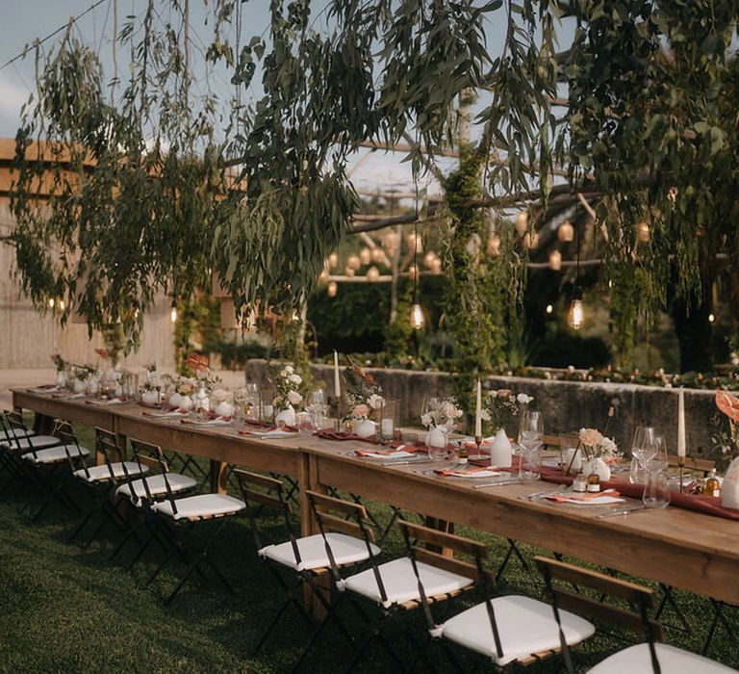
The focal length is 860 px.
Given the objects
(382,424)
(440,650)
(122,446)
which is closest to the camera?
(440,650)

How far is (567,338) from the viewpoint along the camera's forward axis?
60.4ft

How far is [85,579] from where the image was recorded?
466 cm

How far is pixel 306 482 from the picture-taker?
4.30m

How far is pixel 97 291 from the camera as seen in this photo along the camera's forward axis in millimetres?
6559

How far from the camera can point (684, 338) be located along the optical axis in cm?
1506

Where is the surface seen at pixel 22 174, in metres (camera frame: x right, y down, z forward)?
(-2.91, -1.36, 7.19)

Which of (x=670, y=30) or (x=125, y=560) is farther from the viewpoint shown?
(x=125, y=560)

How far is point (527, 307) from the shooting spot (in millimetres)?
18453

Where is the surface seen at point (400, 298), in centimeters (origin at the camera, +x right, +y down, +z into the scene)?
(58, -71, 1594)

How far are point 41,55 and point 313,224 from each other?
386 cm

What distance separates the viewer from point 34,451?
6.20 meters

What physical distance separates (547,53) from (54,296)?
631 cm

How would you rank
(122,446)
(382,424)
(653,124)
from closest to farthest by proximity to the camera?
1. (653,124)
2. (382,424)
3. (122,446)

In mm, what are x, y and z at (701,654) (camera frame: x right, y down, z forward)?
(1383, 1319, 3564)

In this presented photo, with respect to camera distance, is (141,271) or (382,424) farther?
(141,271)

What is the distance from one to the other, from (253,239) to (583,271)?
13272 millimetres

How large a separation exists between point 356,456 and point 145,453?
3128 mm

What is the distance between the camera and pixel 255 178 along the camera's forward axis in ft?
14.6

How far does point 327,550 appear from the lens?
3.33m

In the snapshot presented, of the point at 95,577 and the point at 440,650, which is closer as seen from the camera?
the point at 440,650

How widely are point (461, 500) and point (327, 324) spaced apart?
17.8 meters

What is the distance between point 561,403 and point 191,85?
505 centimetres
